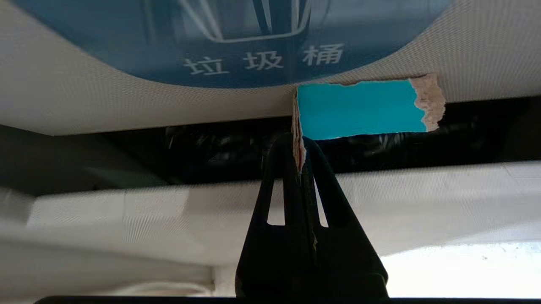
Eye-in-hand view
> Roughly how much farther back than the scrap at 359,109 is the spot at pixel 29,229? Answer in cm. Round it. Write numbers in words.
Four centimetres
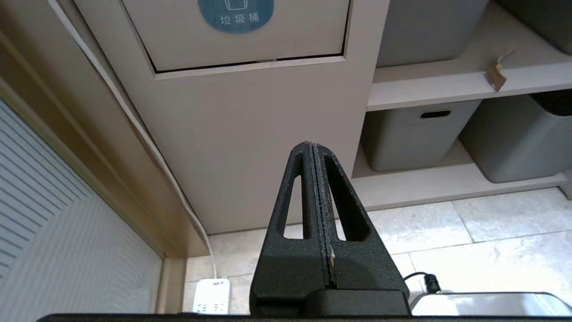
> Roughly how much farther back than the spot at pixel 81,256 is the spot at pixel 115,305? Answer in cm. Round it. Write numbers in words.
Seven centimetres
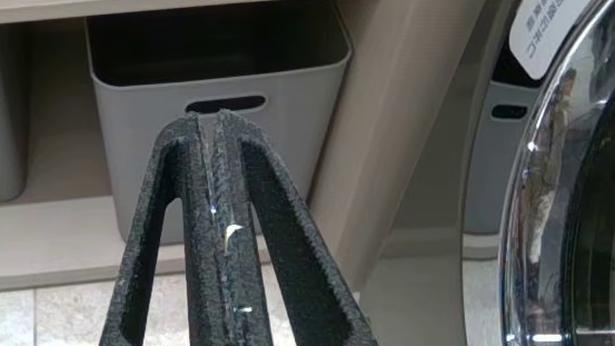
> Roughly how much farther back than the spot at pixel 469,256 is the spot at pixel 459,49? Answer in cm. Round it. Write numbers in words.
Nine centimetres
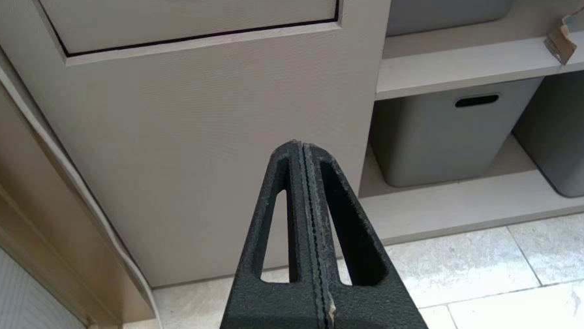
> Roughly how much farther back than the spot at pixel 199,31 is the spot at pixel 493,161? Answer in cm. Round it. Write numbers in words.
Fifty-six centimetres
